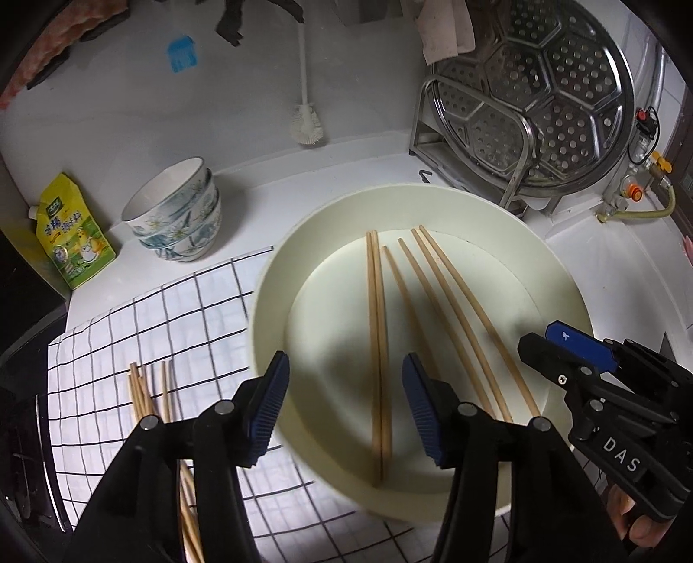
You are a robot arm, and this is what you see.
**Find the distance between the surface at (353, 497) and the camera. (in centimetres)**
about 11.4 cm

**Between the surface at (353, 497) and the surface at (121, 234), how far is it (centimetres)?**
about 46.5 cm

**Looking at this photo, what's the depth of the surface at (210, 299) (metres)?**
about 0.261 m

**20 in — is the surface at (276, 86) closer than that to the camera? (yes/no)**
yes

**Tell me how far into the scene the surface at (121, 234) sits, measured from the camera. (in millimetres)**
about 308 mm

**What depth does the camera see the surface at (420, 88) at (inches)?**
about 12.6 in

